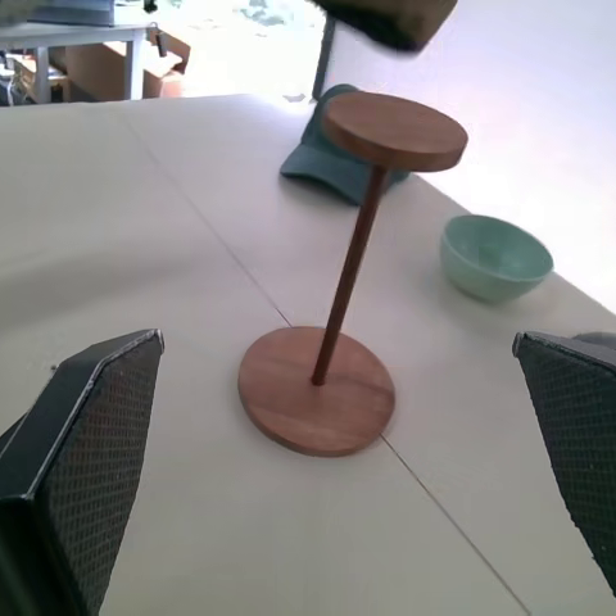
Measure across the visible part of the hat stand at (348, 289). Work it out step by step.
Actual span ≈ 26.7 cm
Edges: (296, 449), (411, 103)
Apparent span = √((411 − 296)² + (449 − 103)²) = 365 px
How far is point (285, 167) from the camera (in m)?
0.73
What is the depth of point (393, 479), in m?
0.41
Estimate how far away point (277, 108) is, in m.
0.96
